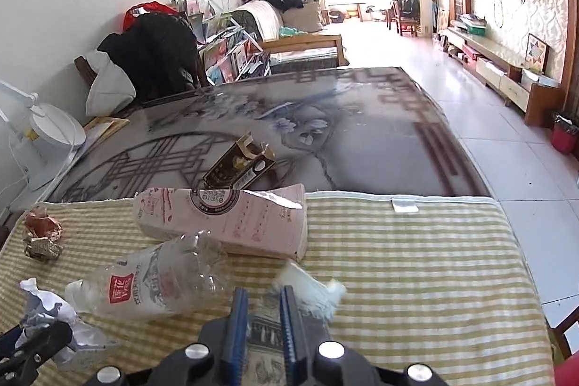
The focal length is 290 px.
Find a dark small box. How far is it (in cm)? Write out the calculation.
Location: (238, 167)
Opposite edges: (222, 154), (251, 183)
Span in pixels = √((251 - 222)² + (183 - 154)²) = 41 px
Actual span ≈ 5.0 cm
Depth = focal length · actual span / span in pixels = 290 · 5.0 / 41 = 35.4 cm
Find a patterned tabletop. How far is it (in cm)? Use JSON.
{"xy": [313, 134], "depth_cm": 39.0}
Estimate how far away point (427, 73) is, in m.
2.304
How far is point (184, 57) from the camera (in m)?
0.808
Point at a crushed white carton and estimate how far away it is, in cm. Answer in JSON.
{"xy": [226, 218], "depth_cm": 24.7}
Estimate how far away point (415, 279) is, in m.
0.208
